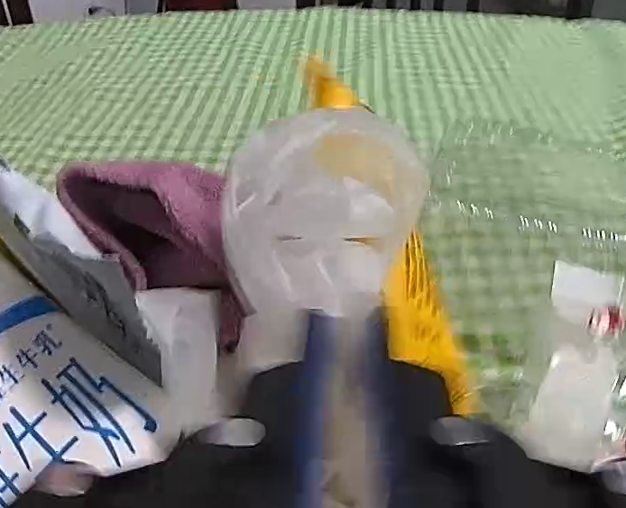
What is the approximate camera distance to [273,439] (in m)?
0.083

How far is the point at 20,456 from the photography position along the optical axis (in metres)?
0.127

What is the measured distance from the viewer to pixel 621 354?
0.156 meters

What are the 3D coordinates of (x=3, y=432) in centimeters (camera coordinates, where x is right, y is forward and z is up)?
(-8.5, 13.1, -5.1)

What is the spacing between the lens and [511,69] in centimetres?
45.0

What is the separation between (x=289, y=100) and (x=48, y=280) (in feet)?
0.963

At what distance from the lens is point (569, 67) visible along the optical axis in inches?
18.02

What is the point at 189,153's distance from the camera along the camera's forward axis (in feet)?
1.186

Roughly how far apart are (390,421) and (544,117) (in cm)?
36.4

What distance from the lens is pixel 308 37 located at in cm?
50.5

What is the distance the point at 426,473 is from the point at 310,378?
0.090ft

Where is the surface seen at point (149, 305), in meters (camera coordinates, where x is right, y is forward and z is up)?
(-0.040, 0.131, -0.013)

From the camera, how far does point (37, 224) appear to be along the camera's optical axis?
0.405ft

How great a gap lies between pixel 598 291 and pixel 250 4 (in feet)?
5.762

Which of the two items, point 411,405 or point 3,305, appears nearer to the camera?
point 411,405

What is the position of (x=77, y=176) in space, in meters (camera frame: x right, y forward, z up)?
(-0.076, 0.168, 0.023)

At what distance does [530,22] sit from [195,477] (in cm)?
60.2

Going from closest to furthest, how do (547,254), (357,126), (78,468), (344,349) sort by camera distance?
(78,468)
(344,349)
(357,126)
(547,254)

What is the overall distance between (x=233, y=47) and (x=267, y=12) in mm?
102

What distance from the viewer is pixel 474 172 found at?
0.786ft

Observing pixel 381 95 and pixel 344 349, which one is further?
pixel 381 95

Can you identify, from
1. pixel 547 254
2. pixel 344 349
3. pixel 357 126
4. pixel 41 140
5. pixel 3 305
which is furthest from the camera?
pixel 41 140

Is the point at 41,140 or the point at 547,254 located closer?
the point at 547,254
